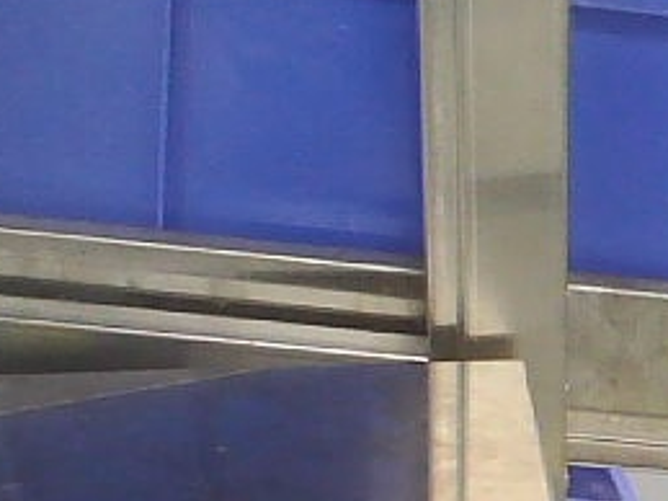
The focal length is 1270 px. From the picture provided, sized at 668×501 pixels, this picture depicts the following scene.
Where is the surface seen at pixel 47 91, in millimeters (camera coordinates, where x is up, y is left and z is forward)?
(77, 139, 640)

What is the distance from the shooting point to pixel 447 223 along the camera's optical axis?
0.572 metres

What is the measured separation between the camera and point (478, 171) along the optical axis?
1.844 feet

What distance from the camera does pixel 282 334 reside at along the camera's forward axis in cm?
60.5

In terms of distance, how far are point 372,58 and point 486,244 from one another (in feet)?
0.375

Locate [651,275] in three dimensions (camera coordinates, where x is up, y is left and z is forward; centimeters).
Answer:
(-1.3, -16.4, 65.0)

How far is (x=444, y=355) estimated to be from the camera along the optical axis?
59.1 cm

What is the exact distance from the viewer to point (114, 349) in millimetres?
599

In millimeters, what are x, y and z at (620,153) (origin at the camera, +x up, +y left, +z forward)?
(48, -143, 632)

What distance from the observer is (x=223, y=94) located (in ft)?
2.078

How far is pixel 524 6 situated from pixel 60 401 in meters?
0.260

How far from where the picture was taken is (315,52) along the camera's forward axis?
623mm

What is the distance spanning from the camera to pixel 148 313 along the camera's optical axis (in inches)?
24.18

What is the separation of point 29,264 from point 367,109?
181 millimetres

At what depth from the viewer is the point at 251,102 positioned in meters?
0.634
